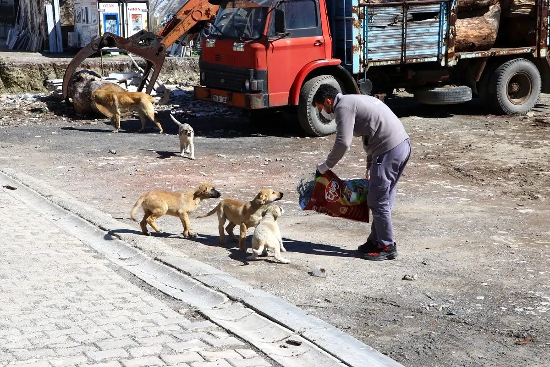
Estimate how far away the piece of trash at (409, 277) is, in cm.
554.1
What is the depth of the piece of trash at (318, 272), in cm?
557.0
